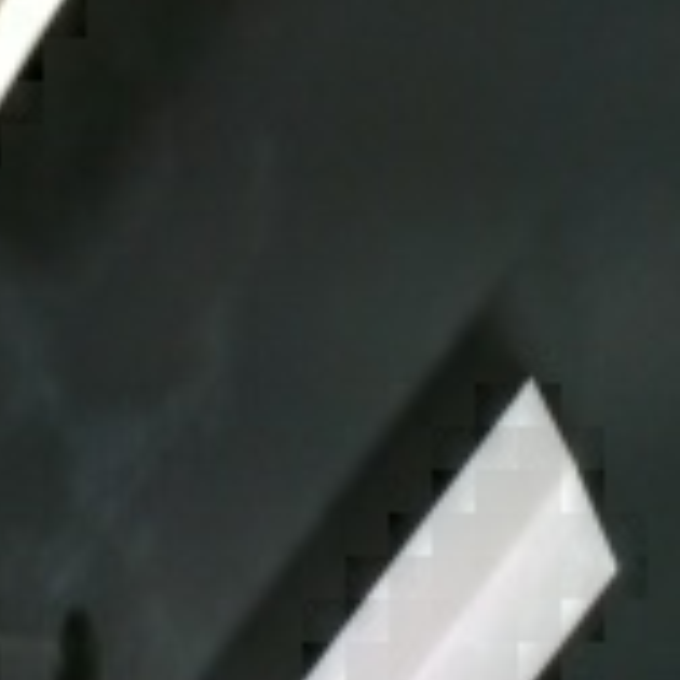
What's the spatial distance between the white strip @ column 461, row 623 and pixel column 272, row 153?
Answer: ~7.6 cm
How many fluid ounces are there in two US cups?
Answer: 16 fluid ounces
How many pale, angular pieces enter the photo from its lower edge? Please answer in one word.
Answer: One
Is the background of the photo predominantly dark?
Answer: Yes, it is.
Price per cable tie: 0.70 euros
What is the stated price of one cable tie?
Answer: 0.70 euros
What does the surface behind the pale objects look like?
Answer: It is a dark grey, blurry surface with faint lighter smudges.
